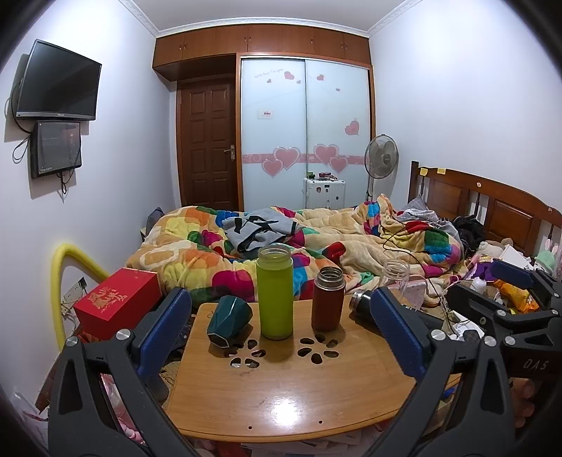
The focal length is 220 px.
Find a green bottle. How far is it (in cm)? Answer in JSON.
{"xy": [274, 257], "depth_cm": 33.4}
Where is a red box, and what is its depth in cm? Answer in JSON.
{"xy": [119, 302], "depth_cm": 41.8}
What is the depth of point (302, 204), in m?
2.409
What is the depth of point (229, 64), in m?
2.017
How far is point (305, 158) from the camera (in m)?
2.260
